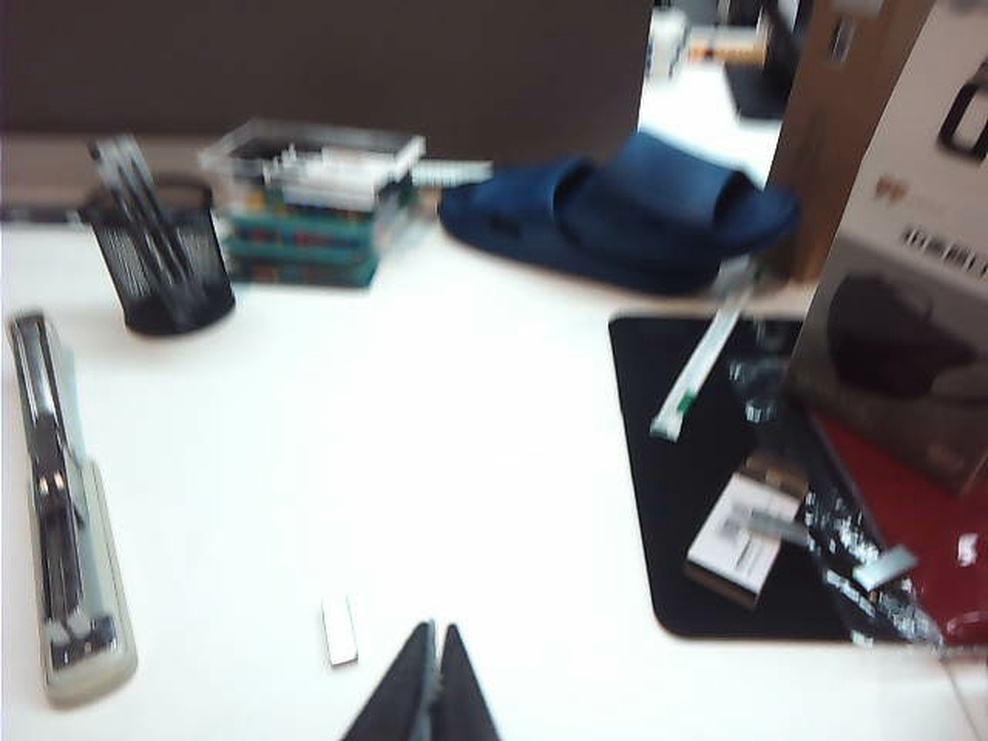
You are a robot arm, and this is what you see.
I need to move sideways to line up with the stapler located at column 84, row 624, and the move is 19.3 cm to the left.
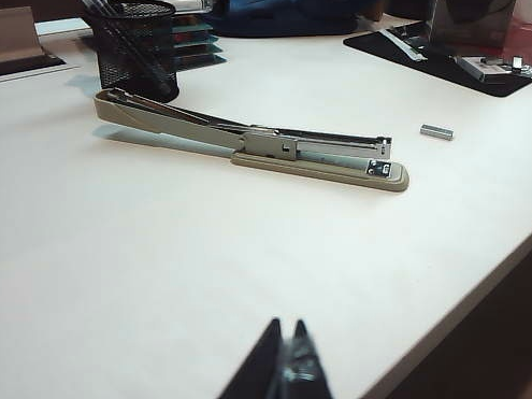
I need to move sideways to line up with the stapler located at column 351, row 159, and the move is 2.3 cm to the right.
